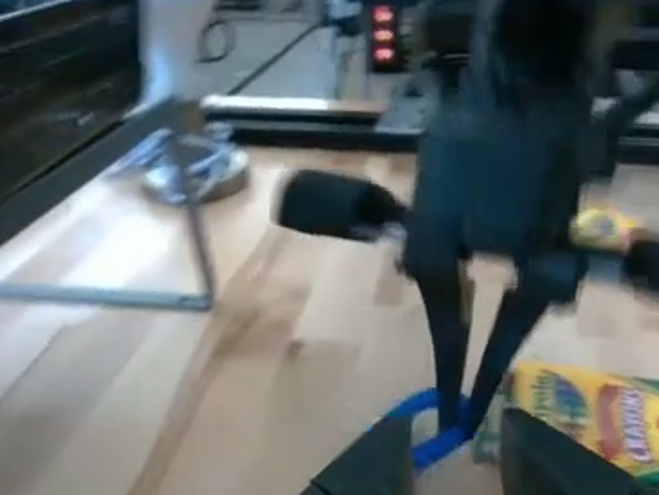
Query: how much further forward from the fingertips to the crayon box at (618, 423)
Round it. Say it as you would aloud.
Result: sixteen centimetres
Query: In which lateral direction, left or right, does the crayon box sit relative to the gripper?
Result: right
